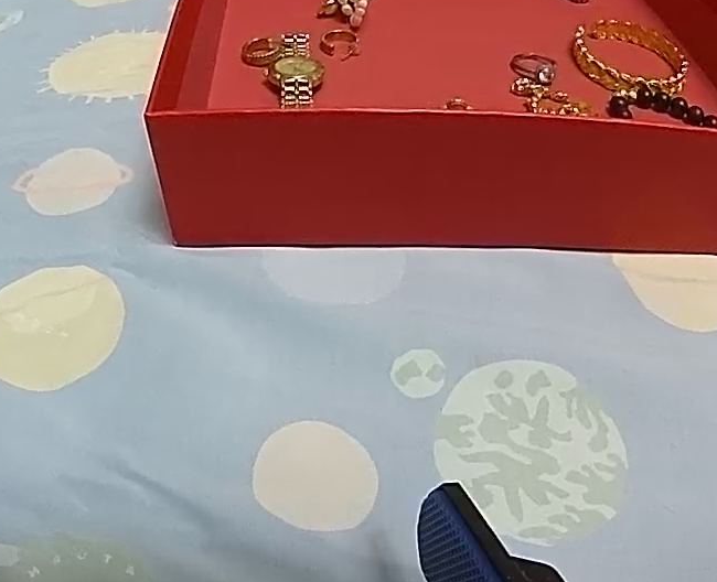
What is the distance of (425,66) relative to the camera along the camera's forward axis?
28.0cm

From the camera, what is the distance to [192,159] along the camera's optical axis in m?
0.180

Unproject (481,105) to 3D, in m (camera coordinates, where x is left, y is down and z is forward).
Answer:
(-0.051, -0.072, 0.262)

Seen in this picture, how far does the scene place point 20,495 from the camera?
0.482ft

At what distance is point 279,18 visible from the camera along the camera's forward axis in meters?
0.305

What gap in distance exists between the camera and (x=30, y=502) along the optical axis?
0.480ft

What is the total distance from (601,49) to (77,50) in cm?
24.9

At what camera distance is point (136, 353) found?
0.178 m

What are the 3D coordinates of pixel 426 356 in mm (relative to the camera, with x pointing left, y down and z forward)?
(-18, 17, 183)

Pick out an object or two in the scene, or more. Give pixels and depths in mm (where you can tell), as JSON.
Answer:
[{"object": "gold watch", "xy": [296, 73], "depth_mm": 257}, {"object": "red box", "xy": [500, 181], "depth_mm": 190}, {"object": "light blue planet-print cloth", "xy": [70, 352], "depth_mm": 177}, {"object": "gold bangle", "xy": [629, 54]}]

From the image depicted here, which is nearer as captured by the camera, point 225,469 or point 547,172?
point 225,469

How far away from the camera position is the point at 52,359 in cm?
17.5

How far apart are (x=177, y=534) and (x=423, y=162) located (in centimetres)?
11.5

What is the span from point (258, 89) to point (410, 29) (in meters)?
0.087

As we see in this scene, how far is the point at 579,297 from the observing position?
0.656 ft

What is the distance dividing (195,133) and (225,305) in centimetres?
4.9

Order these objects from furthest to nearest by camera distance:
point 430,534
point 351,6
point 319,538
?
1. point 351,6
2. point 319,538
3. point 430,534

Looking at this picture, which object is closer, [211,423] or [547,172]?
[211,423]
